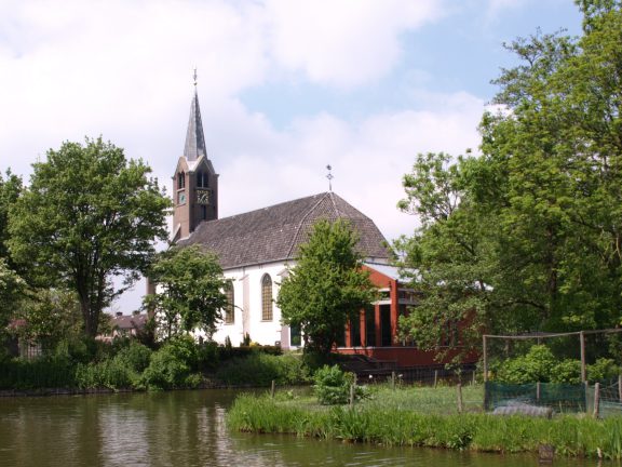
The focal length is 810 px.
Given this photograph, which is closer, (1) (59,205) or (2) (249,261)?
(1) (59,205)

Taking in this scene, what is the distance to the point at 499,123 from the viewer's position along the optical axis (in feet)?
109

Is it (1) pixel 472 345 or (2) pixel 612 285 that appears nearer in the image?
(2) pixel 612 285

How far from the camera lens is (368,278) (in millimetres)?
48191

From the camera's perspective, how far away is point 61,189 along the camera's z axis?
155ft

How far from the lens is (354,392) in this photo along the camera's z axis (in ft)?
82.6

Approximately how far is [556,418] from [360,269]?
3064cm

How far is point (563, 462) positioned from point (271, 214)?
5208cm

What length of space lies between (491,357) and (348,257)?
17152mm

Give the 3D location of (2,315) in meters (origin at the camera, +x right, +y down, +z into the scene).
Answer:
(-15.14, 4.01, 40.31)

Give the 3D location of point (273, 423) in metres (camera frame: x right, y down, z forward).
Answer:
(-1.04, 5.32, 22.88)

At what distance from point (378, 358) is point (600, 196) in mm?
26882

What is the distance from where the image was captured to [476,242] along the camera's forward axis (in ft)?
114

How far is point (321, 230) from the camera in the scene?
1919 inches

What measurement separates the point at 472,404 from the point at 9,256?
35236mm

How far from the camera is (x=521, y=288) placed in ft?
104

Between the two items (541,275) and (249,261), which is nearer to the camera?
(541,275)

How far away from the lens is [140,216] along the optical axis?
4874 centimetres

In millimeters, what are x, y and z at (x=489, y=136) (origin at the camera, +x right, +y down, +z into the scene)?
(7511, -4061, 34076)

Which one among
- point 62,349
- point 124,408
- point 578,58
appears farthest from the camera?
point 62,349

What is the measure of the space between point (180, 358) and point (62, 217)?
1048cm

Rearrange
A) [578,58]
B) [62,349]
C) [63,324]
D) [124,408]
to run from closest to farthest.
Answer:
[578,58] < [124,408] < [62,349] < [63,324]

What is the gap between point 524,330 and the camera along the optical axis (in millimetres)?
33860
